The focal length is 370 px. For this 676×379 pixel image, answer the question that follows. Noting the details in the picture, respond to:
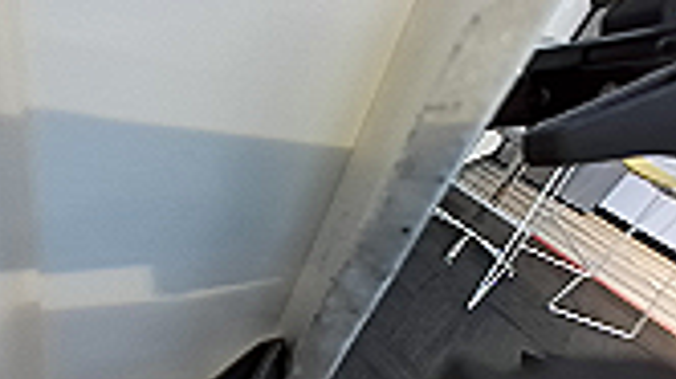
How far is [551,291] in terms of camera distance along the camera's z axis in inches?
81.45

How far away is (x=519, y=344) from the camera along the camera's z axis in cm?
160.2

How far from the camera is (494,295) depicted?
1.86 meters

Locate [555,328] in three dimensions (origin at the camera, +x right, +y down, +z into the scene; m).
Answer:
(1.078, 0.686, 1.792)

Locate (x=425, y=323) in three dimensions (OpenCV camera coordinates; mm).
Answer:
(368, 566, 1523)

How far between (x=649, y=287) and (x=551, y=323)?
991 mm

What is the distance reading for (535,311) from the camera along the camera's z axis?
1.85 metres

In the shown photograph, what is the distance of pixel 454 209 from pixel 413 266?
2.521ft

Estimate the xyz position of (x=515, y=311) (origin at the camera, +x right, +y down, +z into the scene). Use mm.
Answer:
(876, 605, 1794)

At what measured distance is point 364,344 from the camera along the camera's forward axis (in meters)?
1.31

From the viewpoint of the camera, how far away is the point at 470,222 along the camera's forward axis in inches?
91.99

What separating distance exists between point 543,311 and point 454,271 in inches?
19.52

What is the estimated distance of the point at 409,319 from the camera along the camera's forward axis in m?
1.51

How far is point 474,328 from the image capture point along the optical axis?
62.96 inches

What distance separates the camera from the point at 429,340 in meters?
1.45
